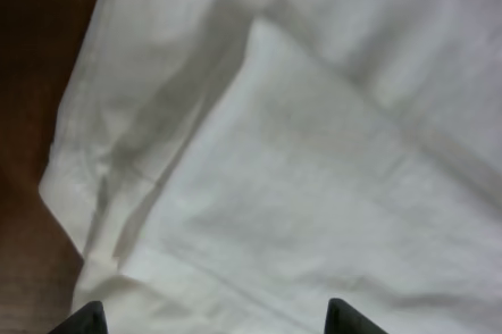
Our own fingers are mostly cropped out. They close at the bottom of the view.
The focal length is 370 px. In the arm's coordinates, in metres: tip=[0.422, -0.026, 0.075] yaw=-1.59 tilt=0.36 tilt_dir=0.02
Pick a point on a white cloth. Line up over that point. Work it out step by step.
White cloth: at (298, 119)
Where the gripper would land: (220, 241)
Error right in the image ≈ 0.037 m
Error up in the image ≈ 0.059 m
Image right, in the arm's axes = (cos(yaw), sin(yaw)) = (cos(-1.59), sin(-1.59)) = (-0.019, -1.000)
Image up, in the arm's axes = (-sin(yaw), cos(yaw)) = (1.000, -0.019)
Move = error right × image right + error up × image up = 0.037 × (-0.019, -1.000) + 0.059 × (1.000, -0.019) = (0.058, -0.038) m
Goal = tip + move = (0.422, -0.026) + (0.058, -0.038) = (0.480, -0.064) m
Distance to move = √(0.058² + (-0.038)²) = 0.069 m
Already lined up (within 0.02 m)? 0.069 ≥ 0.02, so no
